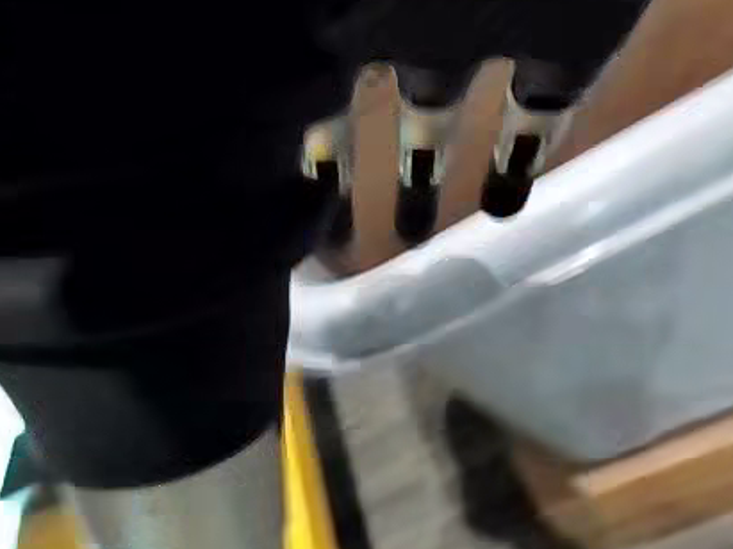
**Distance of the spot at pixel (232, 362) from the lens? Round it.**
6cm

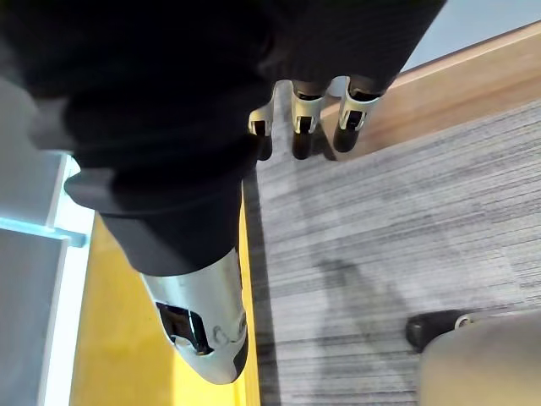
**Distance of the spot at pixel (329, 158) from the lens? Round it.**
69cm

